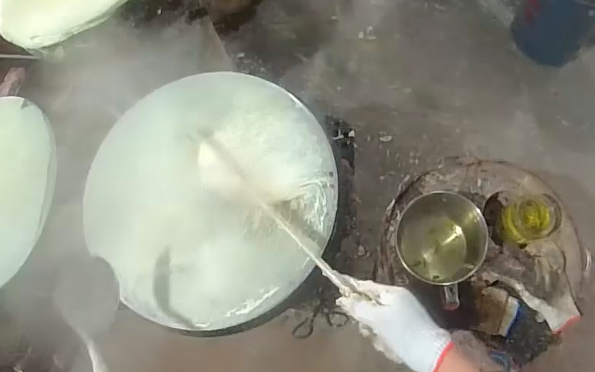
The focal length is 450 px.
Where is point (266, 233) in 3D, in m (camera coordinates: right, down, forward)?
(-0.041, 0.064, 0.609)

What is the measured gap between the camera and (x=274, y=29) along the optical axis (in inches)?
62.74

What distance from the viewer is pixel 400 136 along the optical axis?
1455 mm

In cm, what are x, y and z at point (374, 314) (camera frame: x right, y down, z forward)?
(8.7, 14.4, 49.1)

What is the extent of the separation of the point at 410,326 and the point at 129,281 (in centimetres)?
39.6

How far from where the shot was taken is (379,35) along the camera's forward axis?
1.568 m

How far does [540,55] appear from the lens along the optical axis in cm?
149.8

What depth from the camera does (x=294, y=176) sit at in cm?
62.7

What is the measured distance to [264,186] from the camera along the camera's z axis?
2.038 feet

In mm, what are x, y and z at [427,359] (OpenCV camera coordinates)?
(141, 181, 446)

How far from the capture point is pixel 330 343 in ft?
4.182

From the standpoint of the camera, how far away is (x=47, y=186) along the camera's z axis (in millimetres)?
669

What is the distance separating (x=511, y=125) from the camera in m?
1.437
